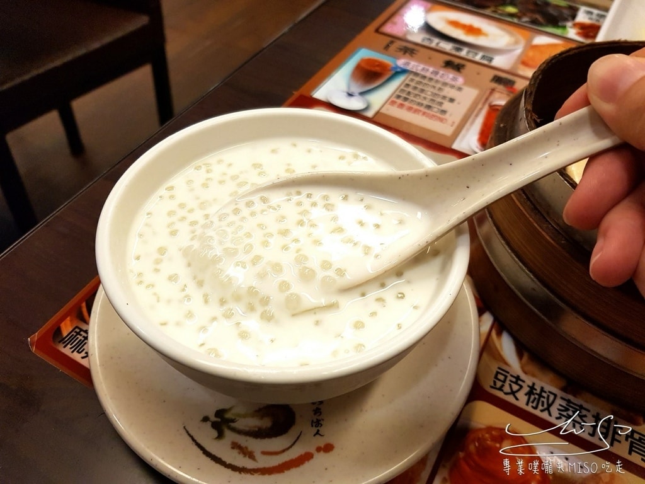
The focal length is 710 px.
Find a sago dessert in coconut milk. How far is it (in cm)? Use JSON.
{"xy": [274, 260], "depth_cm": 21.8}
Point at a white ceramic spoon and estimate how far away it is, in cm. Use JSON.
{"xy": [451, 184], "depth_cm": 22.6}
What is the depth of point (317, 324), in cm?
20.8
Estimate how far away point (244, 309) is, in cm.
20.9
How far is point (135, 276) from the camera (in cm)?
21.6
